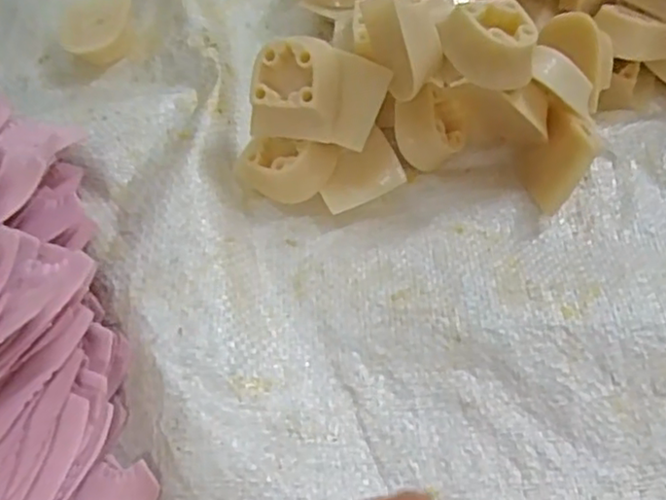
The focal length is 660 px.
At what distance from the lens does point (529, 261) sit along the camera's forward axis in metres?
0.293

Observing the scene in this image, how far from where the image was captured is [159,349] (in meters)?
0.258

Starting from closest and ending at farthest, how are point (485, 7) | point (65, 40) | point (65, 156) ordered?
1. point (485, 7)
2. point (65, 156)
3. point (65, 40)

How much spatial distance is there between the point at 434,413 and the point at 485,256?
0.249 ft

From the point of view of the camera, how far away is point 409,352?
273mm

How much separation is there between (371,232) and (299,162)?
0.046 metres

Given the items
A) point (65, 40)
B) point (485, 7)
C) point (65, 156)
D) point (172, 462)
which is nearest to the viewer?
point (172, 462)

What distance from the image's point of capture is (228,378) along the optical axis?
257 mm

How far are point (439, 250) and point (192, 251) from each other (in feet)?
0.359

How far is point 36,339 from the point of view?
0.232 meters

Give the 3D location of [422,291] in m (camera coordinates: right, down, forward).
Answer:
(0.039, 0.018, 0.284)

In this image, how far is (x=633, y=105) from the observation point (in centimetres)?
33.7

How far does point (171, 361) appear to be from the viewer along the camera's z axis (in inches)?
10.06

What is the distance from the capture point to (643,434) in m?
0.253

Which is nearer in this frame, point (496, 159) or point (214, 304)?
point (214, 304)

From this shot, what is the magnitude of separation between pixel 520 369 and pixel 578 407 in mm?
26

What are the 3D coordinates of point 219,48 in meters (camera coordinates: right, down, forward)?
(-0.060, -0.107, 0.349)

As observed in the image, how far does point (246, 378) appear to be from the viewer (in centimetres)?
26.1

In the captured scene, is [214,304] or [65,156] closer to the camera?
[214,304]

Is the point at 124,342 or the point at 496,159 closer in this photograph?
the point at 124,342

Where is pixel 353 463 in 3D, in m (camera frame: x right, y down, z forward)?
(0.008, 0.082, 0.251)

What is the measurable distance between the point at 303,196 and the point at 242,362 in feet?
0.271

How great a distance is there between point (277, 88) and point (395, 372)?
13.3 centimetres
